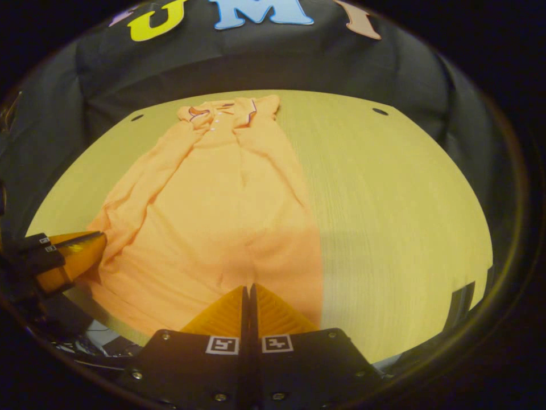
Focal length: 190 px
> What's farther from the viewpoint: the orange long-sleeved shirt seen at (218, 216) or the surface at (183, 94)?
The surface at (183, 94).
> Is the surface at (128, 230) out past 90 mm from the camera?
Yes.
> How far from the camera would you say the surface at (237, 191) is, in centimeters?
20.4 cm.
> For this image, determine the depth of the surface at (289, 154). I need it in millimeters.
241 mm.
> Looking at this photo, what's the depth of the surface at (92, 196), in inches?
8.1 in.
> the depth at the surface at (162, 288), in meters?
0.130 m.
